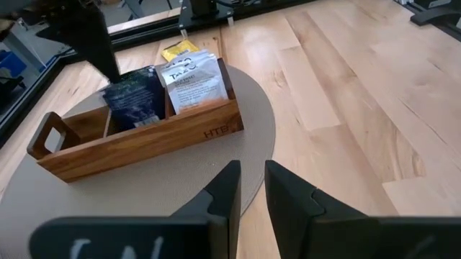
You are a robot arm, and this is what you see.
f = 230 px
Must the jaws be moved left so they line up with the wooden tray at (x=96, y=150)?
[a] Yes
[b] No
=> [a] Yes
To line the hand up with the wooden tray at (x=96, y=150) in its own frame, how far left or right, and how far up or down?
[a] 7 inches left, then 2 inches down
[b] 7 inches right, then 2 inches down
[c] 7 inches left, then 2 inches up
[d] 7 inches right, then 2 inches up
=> [a] 7 inches left, then 2 inches down
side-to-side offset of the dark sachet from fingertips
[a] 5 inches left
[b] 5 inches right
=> [a] 5 inches left
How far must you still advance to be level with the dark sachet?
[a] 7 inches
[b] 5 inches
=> [a] 7 inches
